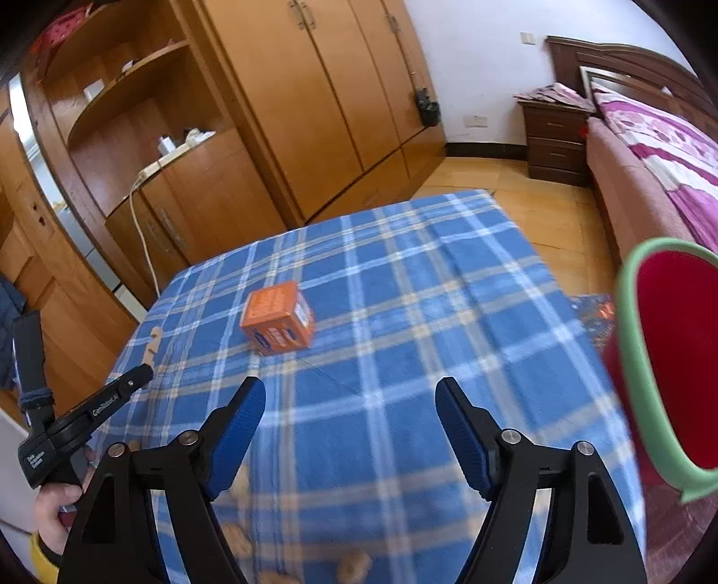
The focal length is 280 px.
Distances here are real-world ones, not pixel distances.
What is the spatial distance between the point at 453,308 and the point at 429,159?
1741 mm

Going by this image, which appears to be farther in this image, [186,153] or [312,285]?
[186,153]

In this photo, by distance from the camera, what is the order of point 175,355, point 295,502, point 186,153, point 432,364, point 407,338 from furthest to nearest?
point 186,153 > point 175,355 > point 407,338 > point 432,364 > point 295,502

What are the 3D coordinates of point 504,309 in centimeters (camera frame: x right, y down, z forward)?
(12.2, 0.2, 20.0)

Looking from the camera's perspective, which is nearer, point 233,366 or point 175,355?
point 233,366

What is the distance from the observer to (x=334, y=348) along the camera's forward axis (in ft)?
0.756

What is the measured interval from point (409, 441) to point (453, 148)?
7.297ft

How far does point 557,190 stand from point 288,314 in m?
1.738

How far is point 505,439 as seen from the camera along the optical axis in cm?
6.8

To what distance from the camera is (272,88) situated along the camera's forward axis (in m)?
0.634

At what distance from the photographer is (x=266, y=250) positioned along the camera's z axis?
0.393m

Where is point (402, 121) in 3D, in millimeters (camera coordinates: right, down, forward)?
(267, -1004, 1234)

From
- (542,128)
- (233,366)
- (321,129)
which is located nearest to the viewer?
(233,366)

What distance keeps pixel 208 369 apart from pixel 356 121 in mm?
1106

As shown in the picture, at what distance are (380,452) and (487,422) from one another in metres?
0.101

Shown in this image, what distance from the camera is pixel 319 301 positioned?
0.278 m

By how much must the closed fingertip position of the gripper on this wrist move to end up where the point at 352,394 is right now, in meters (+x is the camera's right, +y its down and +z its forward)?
(-0.002, 0.026, 0.066)

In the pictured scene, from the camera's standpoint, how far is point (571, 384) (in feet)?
0.455

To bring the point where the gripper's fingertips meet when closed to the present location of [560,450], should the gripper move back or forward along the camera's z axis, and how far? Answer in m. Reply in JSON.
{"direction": "back", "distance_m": 0.069}

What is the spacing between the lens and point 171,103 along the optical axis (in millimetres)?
659

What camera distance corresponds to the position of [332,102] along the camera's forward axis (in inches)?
32.96

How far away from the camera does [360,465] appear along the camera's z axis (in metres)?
0.157

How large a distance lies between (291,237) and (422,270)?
0.217m

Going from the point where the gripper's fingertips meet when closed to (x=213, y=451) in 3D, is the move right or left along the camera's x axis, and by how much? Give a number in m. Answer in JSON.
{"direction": "left", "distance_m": 0.041}

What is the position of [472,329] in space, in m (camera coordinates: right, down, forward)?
(0.092, 0.017, 0.198)

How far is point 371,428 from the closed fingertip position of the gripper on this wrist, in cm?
6.3

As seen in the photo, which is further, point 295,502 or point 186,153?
point 186,153
